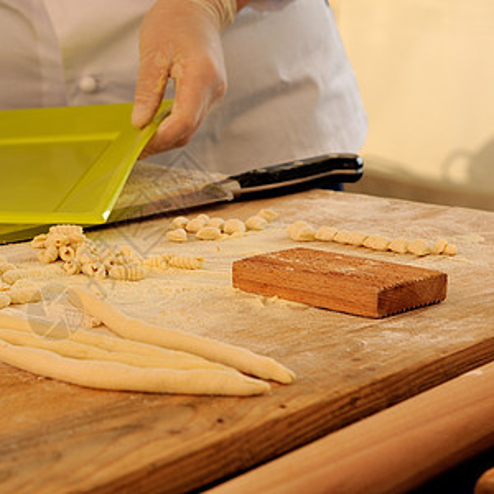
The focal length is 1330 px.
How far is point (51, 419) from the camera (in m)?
0.733
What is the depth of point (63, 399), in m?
0.756
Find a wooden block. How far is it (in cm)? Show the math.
Pixel: (340, 282)
Opposite edges: (233, 270), (445, 292)
Size in the image = √((445 − 233)² + (292 − 270)²) = 213 px
Actual size ≈ 14.4 cm
Depth = focal length × actual size / size in the image = 1330 × 14.4 / 213 = 89.9 cm
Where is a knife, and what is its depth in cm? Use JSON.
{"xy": [218, 193], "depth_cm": 122.6}
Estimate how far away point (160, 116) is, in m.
1.233
